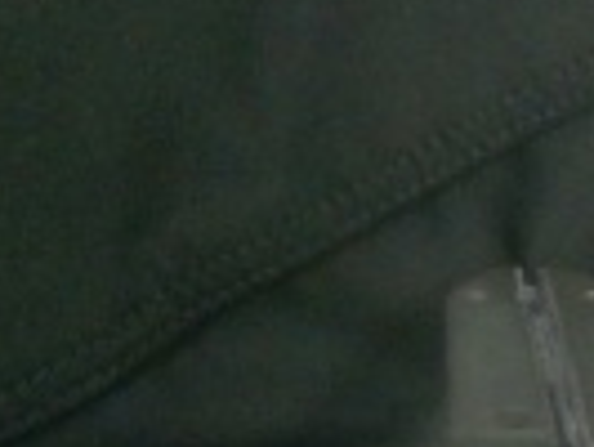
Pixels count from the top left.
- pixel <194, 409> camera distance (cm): 12
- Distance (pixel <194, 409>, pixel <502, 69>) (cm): 6
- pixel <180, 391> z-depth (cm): 12
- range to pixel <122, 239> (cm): 12
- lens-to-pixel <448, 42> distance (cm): 13
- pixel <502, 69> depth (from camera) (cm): 13
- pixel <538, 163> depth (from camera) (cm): 13
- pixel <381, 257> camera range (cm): 12
